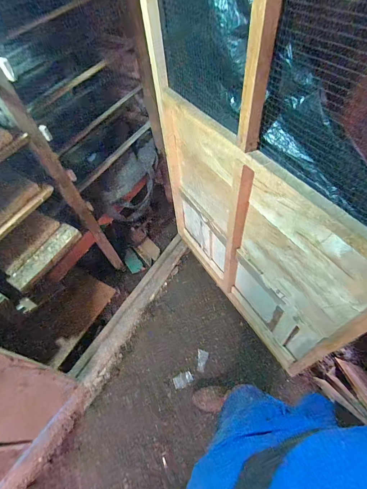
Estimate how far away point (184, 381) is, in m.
1.310
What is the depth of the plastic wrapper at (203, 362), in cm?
136.7
